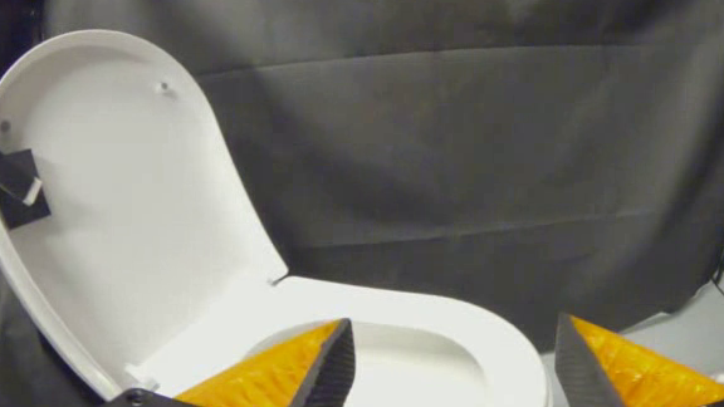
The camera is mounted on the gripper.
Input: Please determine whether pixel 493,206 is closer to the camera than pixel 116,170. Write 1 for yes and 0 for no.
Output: 0
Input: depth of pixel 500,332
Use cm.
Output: 38.3 centimetres
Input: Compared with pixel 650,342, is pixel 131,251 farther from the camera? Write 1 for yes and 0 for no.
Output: 0
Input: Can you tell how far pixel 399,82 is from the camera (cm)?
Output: 68.2 centimetres
